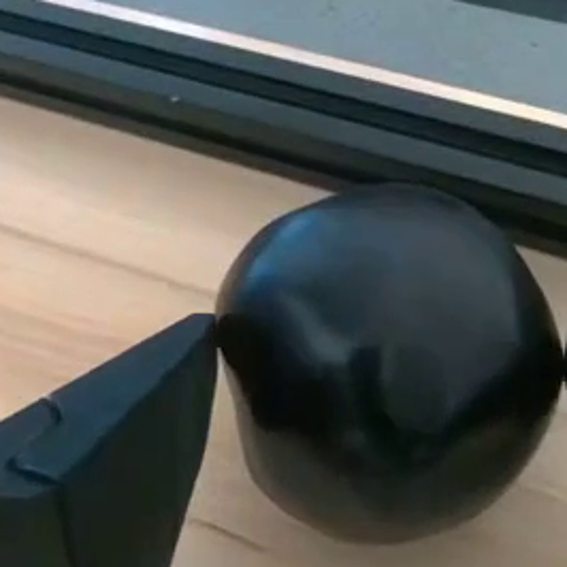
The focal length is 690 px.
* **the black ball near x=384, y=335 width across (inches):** 2
